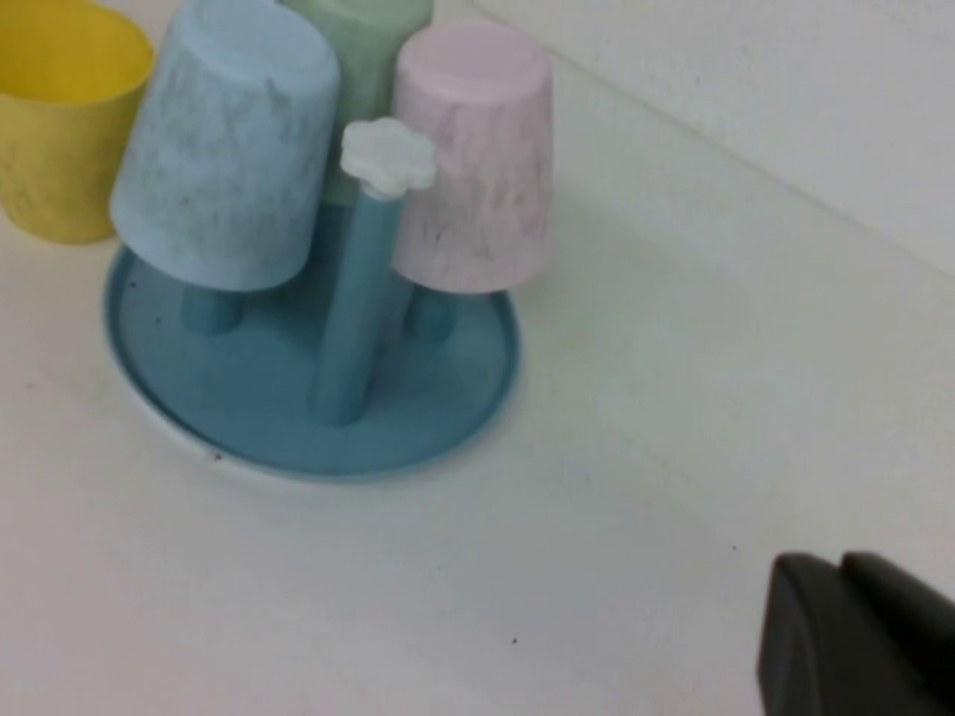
What's the length of the vector from the cup at column 75, row 60 to the white flower cap at column 390, row 157? Tell me briefly. Answer: Best guess: 207 millimetres.
Of the white flower cap and the cup at column 75, row 60, which lies nearer to the camera? Tell me briefly. Answer: Closer: the white flower cap
What's the white flower cap's width? Tell me briefly. Answer: roughly 31 millimetres
